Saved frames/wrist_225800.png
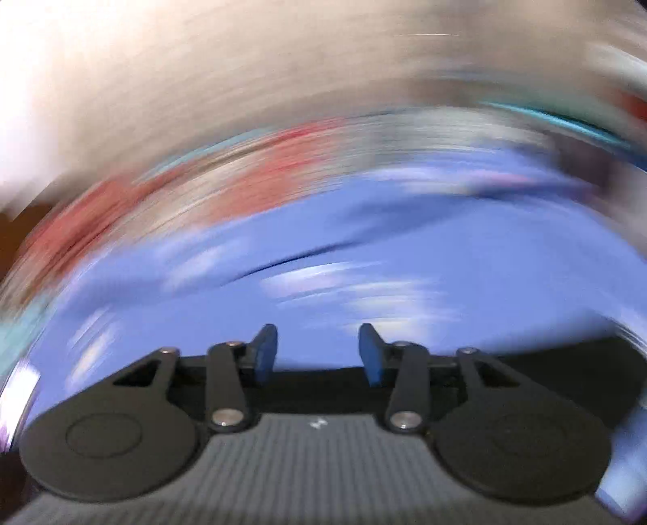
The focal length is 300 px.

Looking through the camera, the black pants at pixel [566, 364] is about 0.215 meters away.
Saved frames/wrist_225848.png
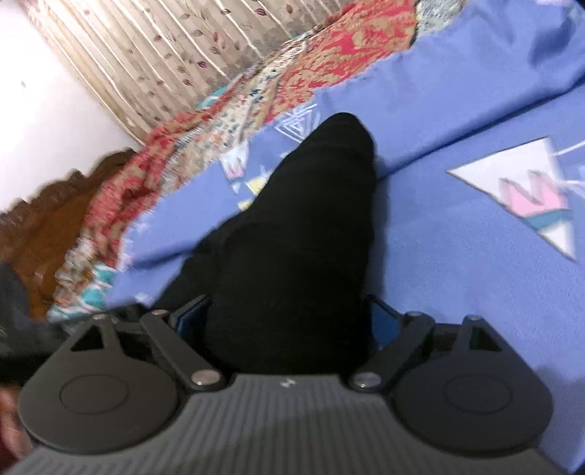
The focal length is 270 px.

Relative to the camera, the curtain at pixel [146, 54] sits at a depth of 0.965 meters.
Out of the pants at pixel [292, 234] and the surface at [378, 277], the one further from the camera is the surface at [378, 277].
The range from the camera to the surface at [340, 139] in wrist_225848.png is 0.167 meters.
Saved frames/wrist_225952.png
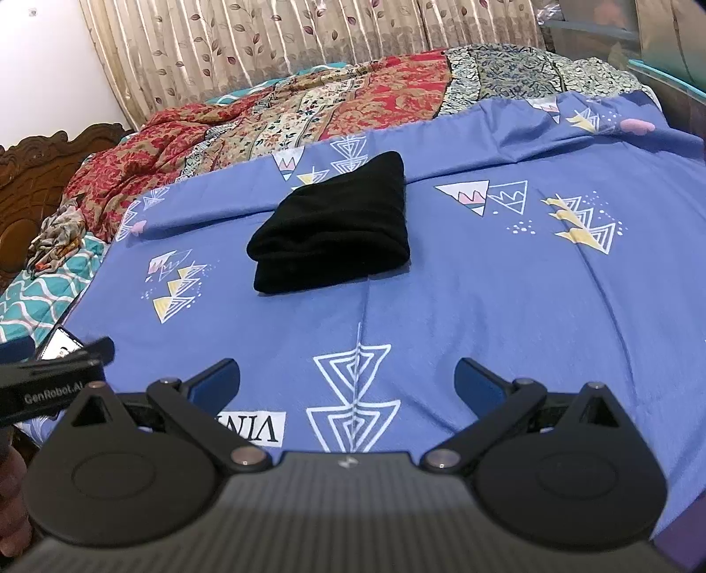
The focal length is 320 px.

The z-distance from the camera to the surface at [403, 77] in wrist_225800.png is 1.146 meters.
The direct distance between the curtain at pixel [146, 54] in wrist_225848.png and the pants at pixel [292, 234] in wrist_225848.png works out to 1.398 meters.
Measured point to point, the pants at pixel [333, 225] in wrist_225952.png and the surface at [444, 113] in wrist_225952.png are 0.402 meters apart.
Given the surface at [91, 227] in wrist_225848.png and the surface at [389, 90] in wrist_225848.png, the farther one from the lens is the surface at [91, 227] in wrist_225848.png.
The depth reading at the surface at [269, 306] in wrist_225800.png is 0.471 meters.
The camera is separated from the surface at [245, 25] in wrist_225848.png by 0.837 meters.
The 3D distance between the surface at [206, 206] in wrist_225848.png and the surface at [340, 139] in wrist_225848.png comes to 0.339 meters.
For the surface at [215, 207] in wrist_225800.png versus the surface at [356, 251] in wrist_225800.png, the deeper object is the surface at [215, 207] in wrist_225800.png.
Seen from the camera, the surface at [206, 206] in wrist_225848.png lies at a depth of 0.456 meters.
